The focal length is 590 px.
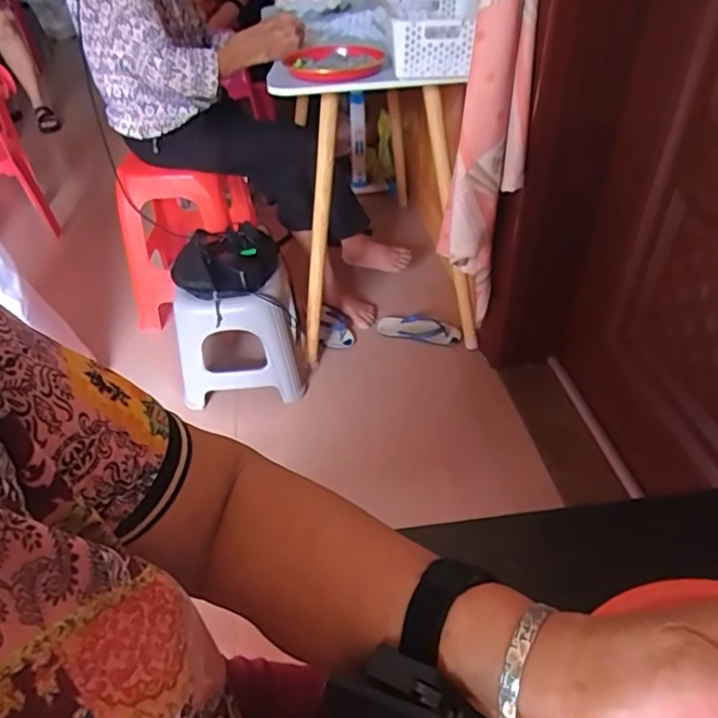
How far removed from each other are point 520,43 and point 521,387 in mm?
907

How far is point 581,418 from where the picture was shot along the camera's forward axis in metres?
1.500

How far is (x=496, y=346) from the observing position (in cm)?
174.9

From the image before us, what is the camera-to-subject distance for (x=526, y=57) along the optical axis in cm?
110.1

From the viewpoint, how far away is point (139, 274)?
1.610m

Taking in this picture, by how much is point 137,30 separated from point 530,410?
4.276 feet

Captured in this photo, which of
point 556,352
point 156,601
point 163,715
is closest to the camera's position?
point 163,715

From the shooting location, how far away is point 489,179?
123.3 centimetres

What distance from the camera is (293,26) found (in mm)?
1340

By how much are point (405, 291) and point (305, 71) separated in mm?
1027

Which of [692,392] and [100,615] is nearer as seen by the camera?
[100,615]

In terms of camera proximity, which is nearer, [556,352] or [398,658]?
[398,658]

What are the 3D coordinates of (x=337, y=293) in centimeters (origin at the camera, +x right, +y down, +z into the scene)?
(-6.8, -20.3, 181.1)

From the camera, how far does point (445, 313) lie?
2.043m

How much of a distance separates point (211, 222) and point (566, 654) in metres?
1.528

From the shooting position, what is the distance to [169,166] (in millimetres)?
1480

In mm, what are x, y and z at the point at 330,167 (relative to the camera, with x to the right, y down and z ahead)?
(-70, -469, 1438)

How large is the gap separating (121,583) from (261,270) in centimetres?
118.1

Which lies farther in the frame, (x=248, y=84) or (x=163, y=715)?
(x=248, y=84)

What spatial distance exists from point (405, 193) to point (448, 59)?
119.0 centimetres

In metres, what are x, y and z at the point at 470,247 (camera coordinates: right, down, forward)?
(0.248, -0.248, 1.306)

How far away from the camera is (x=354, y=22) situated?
1554mm

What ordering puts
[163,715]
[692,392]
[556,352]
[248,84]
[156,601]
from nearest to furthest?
[163,715], [156,601], [692,392], [556,352], [248,84]
